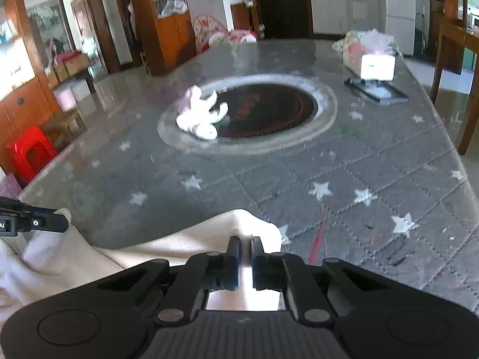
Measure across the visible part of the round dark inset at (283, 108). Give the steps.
Actual size ≈ 14.7 cm
Opposite edges: (228, 112), (316, 106)
Size in pixels = √((316 - 228)² + (112 - 106)²) = 88 px
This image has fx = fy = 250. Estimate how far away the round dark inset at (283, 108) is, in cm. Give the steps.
Depth = focal length · actual size / size in pixels = 250 · 14.7 / 88 = 41.8 cm
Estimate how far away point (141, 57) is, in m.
3.46
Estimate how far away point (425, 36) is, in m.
2.58
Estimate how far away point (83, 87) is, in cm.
317.4
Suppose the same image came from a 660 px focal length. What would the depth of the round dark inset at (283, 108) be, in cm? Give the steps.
Depth = focal length · actual size / size in pixels = 660 · 14.7 / 88 = 110.2 cm
